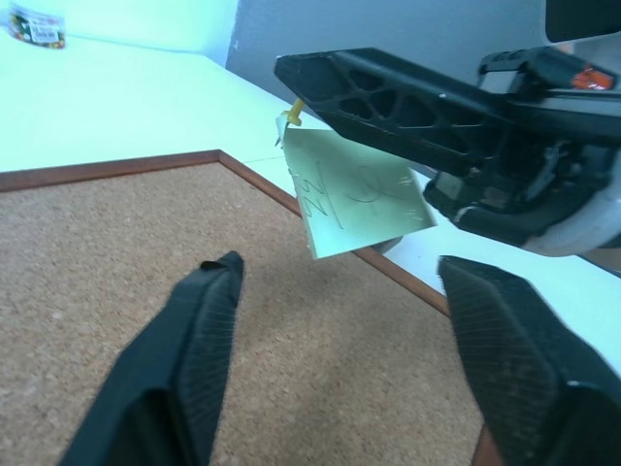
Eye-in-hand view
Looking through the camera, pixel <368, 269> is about 0.264 m away.
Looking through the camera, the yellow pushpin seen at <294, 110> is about 0.137 m away.
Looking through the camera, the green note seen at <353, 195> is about 0.148 m away.
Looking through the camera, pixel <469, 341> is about 0.086 m away.
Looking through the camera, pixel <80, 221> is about 0.203 m away.
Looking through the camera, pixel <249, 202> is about 0.287 m away.
